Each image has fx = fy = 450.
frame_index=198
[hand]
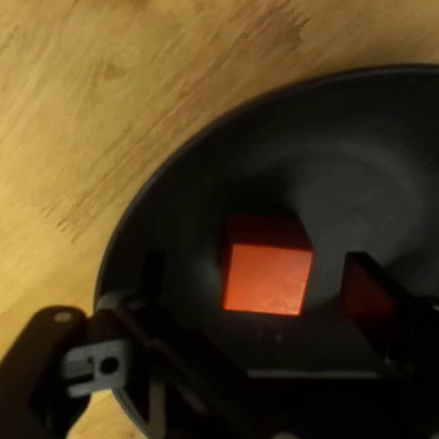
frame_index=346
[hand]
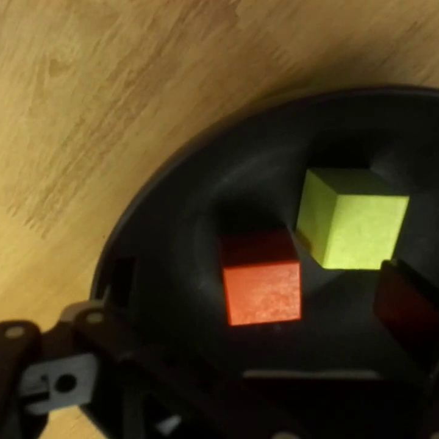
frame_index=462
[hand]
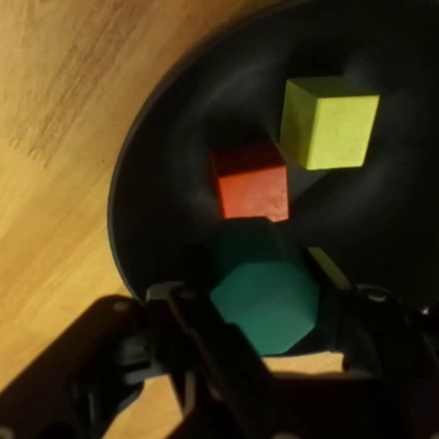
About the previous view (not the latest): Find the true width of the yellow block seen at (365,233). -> Around 40 mm
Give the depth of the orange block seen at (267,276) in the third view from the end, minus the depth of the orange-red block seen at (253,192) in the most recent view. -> -38 mm
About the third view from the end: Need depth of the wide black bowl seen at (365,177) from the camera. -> Around 184 mm
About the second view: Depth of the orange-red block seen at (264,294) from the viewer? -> Around 187 mm
